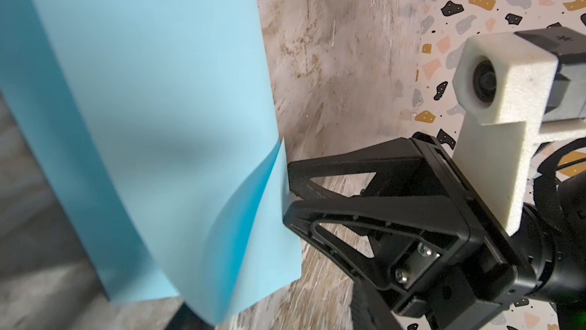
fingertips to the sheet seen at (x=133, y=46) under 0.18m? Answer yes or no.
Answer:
yes
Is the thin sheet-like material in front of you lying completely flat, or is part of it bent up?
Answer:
Part of it is bent up into a fold near the gripper.
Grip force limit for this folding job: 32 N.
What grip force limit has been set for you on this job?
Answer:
32 N
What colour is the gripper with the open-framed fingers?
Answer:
The gripper is black.
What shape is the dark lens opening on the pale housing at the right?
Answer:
The lens opening is round.
